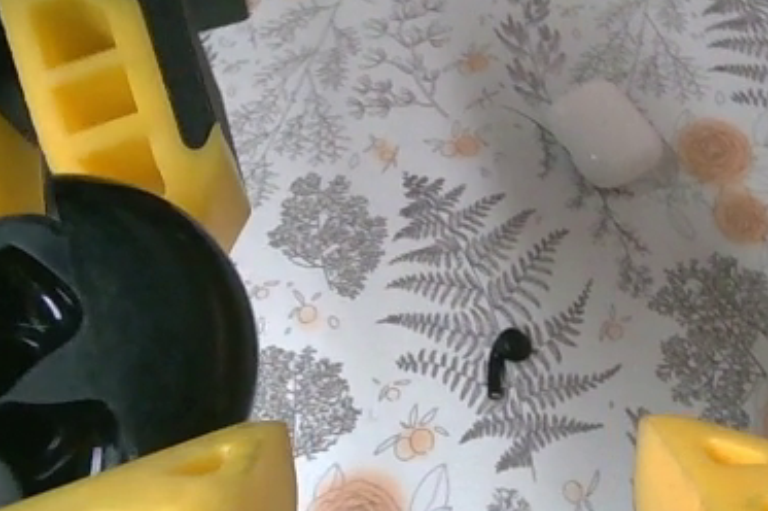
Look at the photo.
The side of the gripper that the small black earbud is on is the right.
